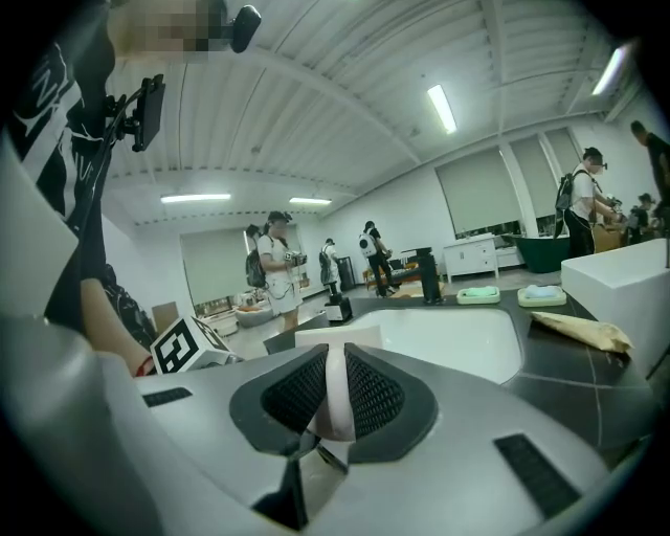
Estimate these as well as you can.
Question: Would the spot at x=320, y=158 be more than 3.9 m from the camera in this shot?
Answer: no

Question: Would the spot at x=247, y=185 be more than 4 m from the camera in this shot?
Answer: no

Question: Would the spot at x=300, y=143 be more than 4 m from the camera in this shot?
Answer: no

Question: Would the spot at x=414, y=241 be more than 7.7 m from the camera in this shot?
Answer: no

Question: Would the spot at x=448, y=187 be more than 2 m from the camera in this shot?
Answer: yes

